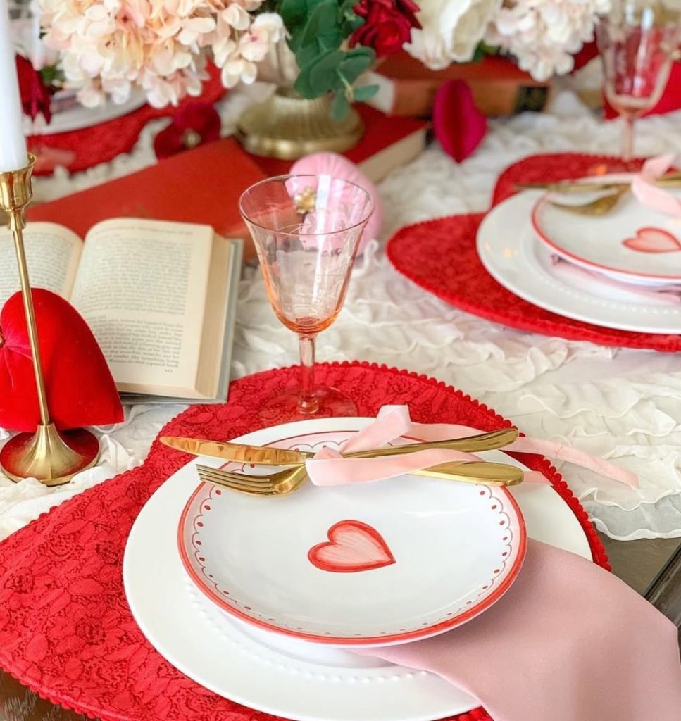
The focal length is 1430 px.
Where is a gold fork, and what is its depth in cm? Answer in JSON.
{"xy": [301, 475], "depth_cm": 89.8}
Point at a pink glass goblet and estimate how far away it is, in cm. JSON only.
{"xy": [305, 270], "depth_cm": 97.9}
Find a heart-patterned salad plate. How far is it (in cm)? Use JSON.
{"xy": [353, 552], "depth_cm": 86.4}
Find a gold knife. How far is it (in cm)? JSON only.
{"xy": [302, 457], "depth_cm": 91.0}
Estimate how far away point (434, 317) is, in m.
1.19
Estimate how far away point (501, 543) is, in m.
0.84
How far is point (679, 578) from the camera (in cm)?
92.7
